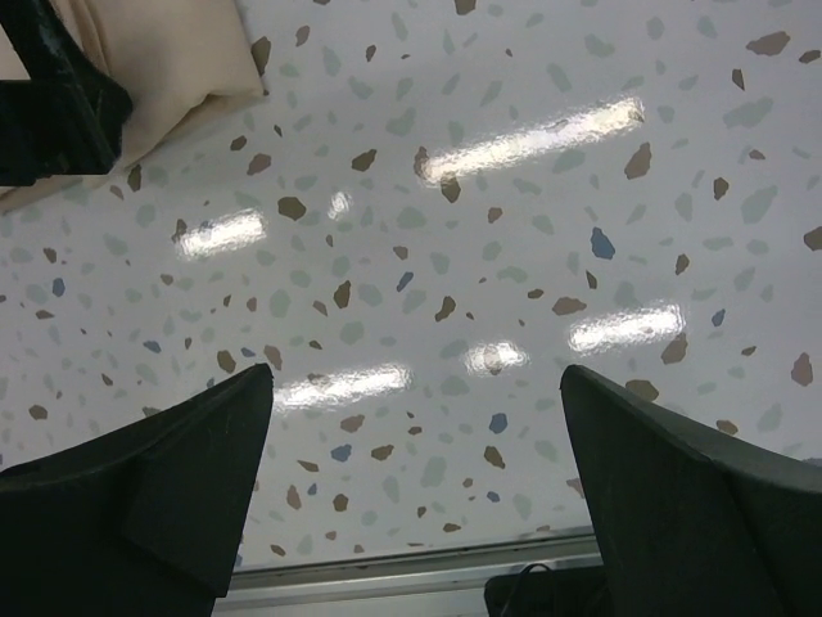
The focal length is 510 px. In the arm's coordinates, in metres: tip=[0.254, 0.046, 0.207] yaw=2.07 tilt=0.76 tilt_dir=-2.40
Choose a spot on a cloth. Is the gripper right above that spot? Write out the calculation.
Cloth: pixel (177, 54)
Where the gripper would land: (483, 301)
Error right in the image ≈ -0.190 m
Error up in the image ≈ 0.156 m
Image right, in the arm's axes = (cos(yaw), sin(yaw)) = (cos(2.07), sin(2.07)) = (-0.479, 0.878)
Image up, in the arm's axes = (-sin(yaw), cos(yaw)) = (-0.878, -0.479)
Move = error right × image right + error up × image up = -0.190 × (-0.479, 0.878) + 0.156 × (-0.878, -0.479) = (-0.046, -0.242) m
Target = tip + move = (0.254, 0.046) + (-0.046, -0.242) = (0.208, -0.196) m
Distance to move = √((-0.046)² + (-0.242)²) = 0.246 m
Lined up (within 0.02 m)? 0.246 ≥ 0.02, so no
